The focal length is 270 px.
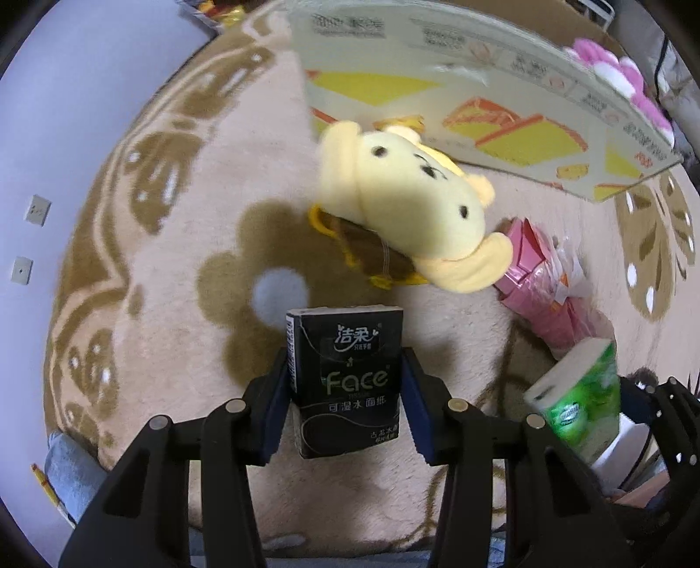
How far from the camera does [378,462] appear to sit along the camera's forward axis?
136mm

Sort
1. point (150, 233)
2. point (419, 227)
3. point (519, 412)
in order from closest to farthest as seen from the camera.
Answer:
point (419, 227) < point (519, 412) < point (150, 233)

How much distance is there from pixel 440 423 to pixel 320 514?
5.32 inches

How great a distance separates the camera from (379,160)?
111 millimetres

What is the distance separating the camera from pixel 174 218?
0.162 meters

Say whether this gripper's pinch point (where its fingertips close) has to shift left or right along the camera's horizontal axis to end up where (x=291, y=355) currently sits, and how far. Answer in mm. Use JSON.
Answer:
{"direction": "left", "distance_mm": 21}

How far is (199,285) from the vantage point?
15.0 cm

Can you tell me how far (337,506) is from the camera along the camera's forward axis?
0.433ft

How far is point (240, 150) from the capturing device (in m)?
0.166

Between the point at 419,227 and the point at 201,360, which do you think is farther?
the point at 201,360

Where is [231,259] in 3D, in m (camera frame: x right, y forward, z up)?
(-0.069, 0.152, 0.015)

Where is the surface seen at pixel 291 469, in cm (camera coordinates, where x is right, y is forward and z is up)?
(-3.4, 13.6, -11.4)

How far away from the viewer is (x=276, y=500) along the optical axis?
133 millimetres

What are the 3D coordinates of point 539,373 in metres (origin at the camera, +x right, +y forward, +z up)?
(0.130, 0.140, -0.059)

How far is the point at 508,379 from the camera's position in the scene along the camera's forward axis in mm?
141

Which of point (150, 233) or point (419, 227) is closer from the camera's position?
point (419, 227)

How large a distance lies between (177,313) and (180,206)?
78 millimetres

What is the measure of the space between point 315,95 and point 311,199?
0.065m

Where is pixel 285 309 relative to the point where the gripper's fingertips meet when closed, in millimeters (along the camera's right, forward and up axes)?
(-33, 18, 21)

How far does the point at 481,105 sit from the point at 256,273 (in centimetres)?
15.2

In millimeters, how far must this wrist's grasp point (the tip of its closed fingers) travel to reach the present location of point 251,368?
57

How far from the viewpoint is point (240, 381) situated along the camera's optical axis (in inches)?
5.61

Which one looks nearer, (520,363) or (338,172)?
(338,172)

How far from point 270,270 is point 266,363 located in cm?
5.4

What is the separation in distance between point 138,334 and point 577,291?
295mm

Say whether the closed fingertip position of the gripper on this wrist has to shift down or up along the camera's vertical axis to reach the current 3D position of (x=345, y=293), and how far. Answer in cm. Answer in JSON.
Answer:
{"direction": "up", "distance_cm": 3.0}

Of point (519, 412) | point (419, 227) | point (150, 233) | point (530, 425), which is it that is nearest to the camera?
point (530, 425)
